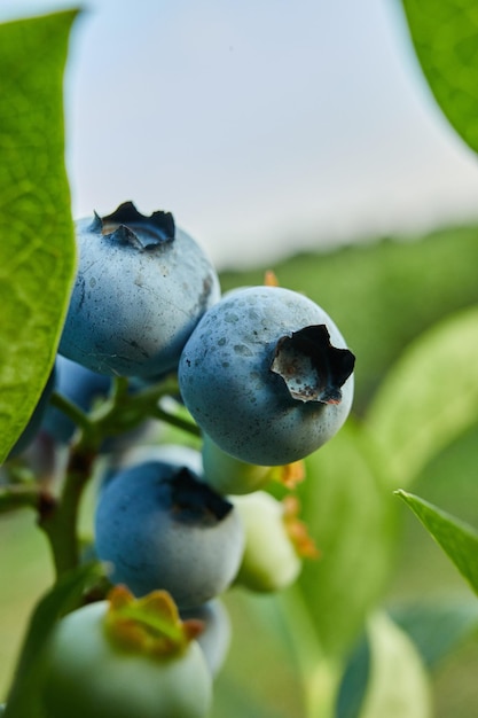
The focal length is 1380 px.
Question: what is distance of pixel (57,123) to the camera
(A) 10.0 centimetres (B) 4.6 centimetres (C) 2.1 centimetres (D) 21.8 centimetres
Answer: (A)

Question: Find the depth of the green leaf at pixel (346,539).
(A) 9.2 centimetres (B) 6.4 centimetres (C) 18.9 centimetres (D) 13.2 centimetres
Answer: (C)

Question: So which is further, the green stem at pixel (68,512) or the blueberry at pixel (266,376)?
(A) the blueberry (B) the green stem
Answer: (B)

